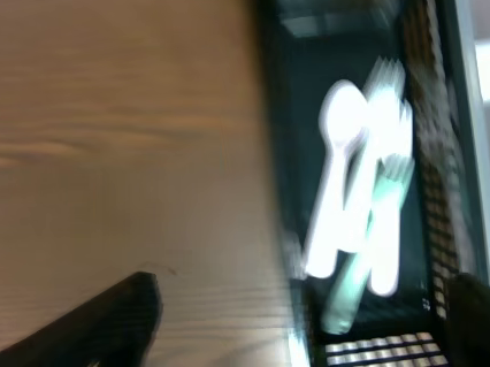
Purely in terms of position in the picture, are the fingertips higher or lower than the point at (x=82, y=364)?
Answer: higher
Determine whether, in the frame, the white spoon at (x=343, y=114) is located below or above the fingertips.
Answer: above
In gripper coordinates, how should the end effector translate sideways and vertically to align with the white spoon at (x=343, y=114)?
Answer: 0.039 m right, then 0.029 m down
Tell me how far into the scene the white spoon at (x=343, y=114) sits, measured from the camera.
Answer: 0.309 m
